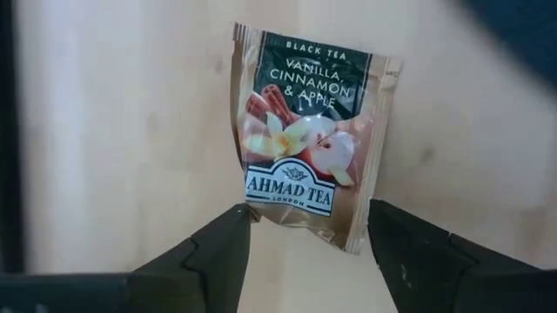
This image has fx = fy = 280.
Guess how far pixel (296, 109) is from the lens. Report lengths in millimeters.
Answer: Around 93 millimeters.
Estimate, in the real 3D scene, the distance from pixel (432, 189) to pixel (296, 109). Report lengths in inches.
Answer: 2.3 inches
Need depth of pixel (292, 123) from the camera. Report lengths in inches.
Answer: 3.7 inches or so.
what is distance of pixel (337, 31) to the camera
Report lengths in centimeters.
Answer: The camera is 11.0 centimeters from pixel (337, 31).
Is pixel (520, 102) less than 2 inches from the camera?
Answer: no
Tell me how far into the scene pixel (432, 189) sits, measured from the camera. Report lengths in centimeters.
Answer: 10.2 centimeters from the camera.
